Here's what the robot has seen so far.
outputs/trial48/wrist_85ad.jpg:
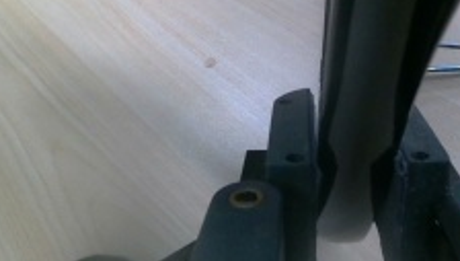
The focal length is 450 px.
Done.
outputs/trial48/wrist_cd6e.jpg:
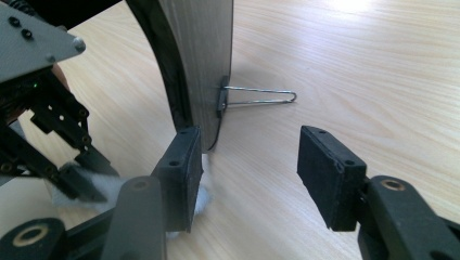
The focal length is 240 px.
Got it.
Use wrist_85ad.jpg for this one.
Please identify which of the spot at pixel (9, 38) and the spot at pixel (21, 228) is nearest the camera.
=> the spot at pixel (21, 228)
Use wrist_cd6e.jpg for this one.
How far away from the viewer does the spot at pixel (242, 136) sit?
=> 22.4 cm
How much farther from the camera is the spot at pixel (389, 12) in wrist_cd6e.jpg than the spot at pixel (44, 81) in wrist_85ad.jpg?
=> 4.4 cm
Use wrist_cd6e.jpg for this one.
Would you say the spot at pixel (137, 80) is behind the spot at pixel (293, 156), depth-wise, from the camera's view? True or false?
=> true
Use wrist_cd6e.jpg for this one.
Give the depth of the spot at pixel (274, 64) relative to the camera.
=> 28.0 cm
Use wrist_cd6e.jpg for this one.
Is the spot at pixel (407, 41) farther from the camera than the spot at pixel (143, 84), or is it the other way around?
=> the spot at pixel (143, 84)
